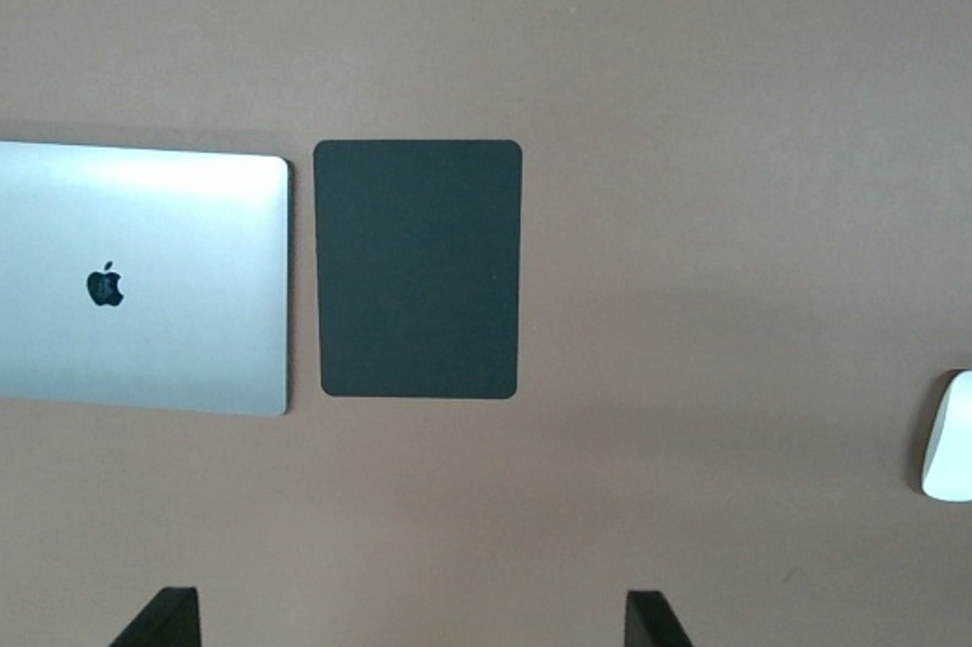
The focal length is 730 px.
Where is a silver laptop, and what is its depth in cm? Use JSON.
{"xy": [118, 276], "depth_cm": 58.6}
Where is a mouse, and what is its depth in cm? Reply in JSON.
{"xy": [971, 439], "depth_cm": 57.8}
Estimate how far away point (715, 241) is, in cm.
57.6
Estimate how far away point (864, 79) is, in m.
0.547
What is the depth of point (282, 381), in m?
0.601
